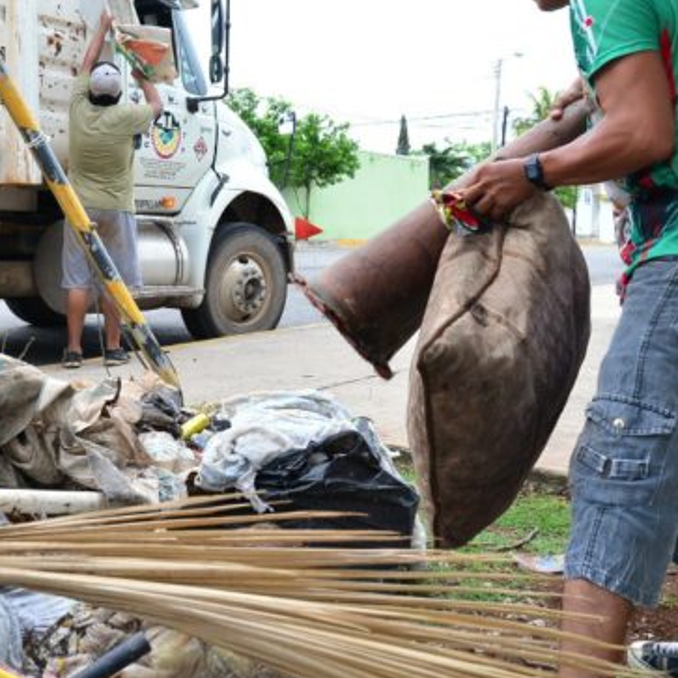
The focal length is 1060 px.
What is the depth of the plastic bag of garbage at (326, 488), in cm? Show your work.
Endpoints: (253, 482), (418, 496)
Physical size ≈ 38.2 cm
Size in the image = √((418 - 253)² + (496 - 482)²) = 166 px
Depth = focal length · physical size / size in the image = 1060 · 38.2 / 166 = 243.9 cm
